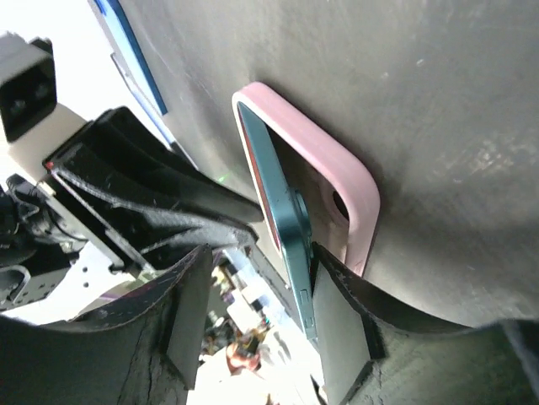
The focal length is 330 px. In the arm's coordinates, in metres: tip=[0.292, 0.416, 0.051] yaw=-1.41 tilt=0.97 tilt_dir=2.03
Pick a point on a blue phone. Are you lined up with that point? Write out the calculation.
Blue phone: pixel (281, 202)
Where the gripper would land if lowered straight down: (312, 215)
Error right in the picture ≈ 0.002 m
Error up in the picture ≈ 0.041 m
Picture right, in the arm's axes = (cos(yaw), sin(yaw)) = (cos(-1.41), sin(-1.41)) = (0.160, -0.987)
Picture up, in the arm's axes = (-sin(yaw), cos(yaw)) = (0.987, 0.160)
Move = error right × picture right + error up × picture up = 0.002 × (0.160, -0.987) + 0.041 × (0.987, 0.160) = (0.041, 0.005) m
New position = tip + move = (0.292, 0.416) + (0.041, 0.005) = (0.333, 0.421) m
Distance to move = √(0.041² + 0.005²) = 0.041 m
Lined up (within 0.02 m)? 0.041 ≥ 0.02, so no
